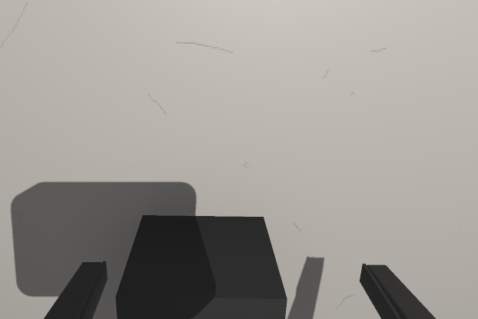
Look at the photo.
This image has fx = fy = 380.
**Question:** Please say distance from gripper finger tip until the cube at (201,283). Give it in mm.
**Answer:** Looks like 11 mm.

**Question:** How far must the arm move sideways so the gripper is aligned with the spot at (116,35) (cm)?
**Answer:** Maybe 4.2 cm left.

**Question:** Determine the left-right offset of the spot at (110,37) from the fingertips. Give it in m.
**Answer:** 0.045 m left, approximately.

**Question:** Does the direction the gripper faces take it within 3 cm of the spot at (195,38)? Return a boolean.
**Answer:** False

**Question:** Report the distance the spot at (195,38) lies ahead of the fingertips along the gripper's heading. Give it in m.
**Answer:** 0.043 m in the pointing direction.

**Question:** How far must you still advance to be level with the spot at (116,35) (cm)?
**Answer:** 4.3 cm more.

